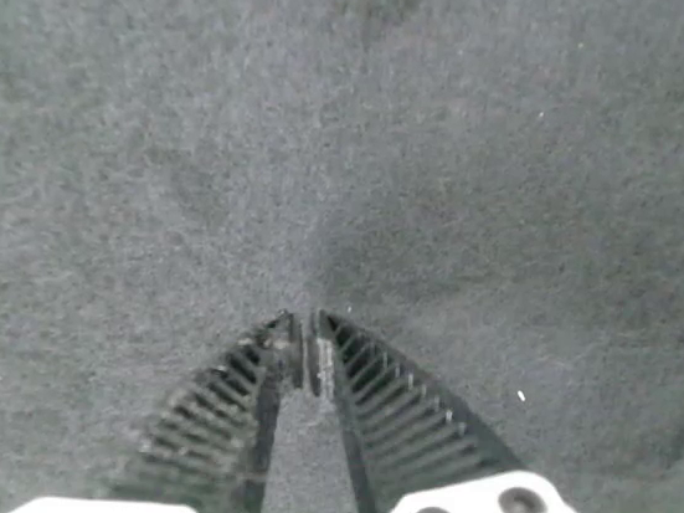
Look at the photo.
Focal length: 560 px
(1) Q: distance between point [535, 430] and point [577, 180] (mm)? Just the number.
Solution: 68
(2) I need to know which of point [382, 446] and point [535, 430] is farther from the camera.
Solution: point [535, 430]
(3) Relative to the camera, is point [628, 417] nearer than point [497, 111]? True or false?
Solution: False
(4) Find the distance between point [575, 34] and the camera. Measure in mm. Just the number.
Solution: 109
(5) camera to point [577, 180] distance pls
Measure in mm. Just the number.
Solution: 121
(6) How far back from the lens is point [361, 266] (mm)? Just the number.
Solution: 129
